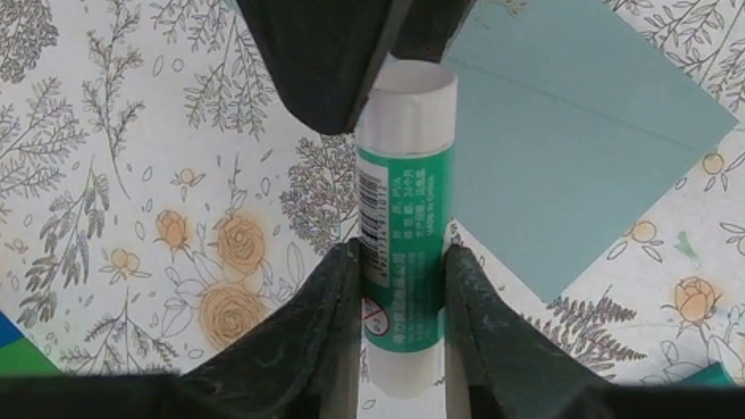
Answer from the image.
The estimated depth of the small white cap seen at (x=403, y=373) from the camera is 15.9 cm.
Edge to edge, the glue stick seen at (x=408, y=121) spans 1.7 cm.
By my estimate, the glue stick seen at (x=408, y=121) is 12.0 cm from the camera.
Between the glue stick seen at (x=408, y=121) and the small white cap seen at (x=403, y=373), the distance is 6.8 cm.
